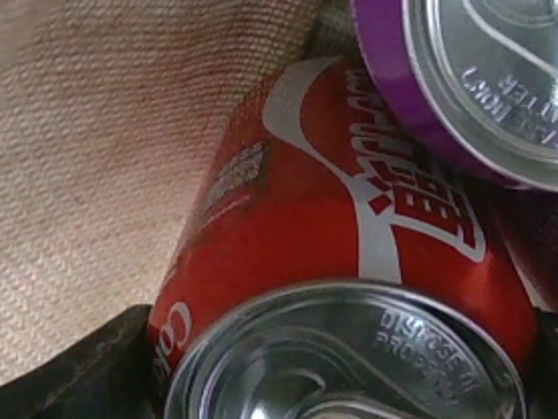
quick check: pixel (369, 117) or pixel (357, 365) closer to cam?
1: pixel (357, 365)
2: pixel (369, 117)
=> 1
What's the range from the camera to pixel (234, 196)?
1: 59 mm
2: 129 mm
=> 2
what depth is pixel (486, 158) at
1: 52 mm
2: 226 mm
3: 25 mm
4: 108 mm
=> 4
